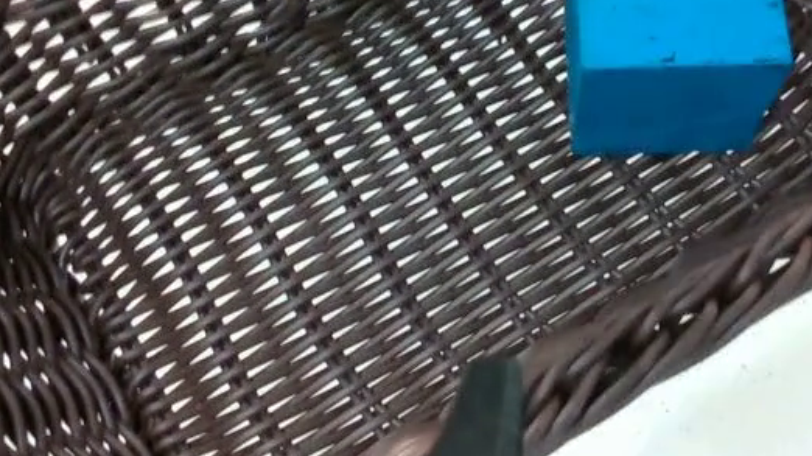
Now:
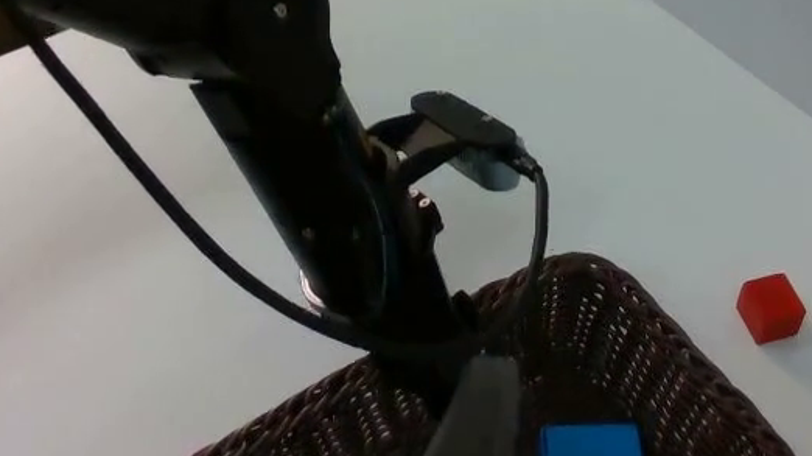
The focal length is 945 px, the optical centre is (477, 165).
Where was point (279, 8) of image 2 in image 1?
moved
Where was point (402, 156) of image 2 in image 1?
moved
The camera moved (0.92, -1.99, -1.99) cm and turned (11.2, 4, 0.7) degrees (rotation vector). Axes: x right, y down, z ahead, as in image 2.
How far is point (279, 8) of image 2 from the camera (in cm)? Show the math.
Match in image 1: it moved, so can't triangulate
Depth ≈ 33.1 cm
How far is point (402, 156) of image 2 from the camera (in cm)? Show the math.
Match in image 1: it moved, so can't triangulate
Depth ≈ 41.2 cm
